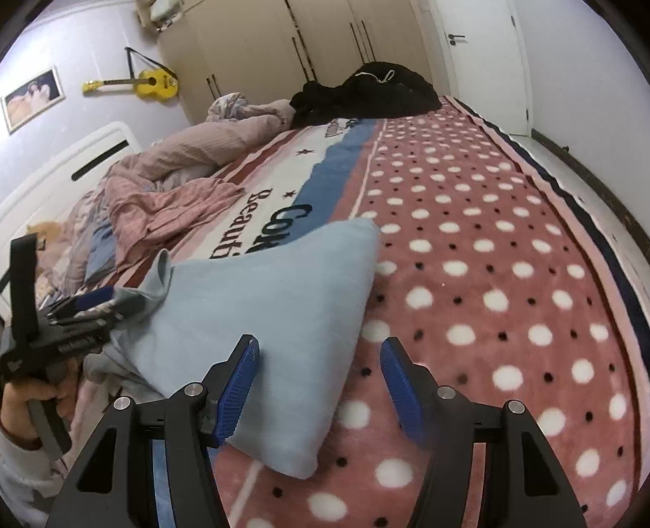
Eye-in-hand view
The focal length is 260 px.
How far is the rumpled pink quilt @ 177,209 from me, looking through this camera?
~18.4 inches
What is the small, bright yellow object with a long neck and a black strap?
A toy-like guitar or ukulele
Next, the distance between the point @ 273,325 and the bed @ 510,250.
~7.8 inches
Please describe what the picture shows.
The picture shows a bedroom in which black grippers with blue pads are positioned over a bed with a polka-dotted pink cover, a light blue cloth item and rumpled bedding, with pale cupboards and a white door in the background.
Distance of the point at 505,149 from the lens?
~13.8 inches
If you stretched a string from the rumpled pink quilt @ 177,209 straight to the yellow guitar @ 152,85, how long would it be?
~80.4 inches
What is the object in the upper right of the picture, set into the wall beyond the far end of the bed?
It is a white door with a dark handle.
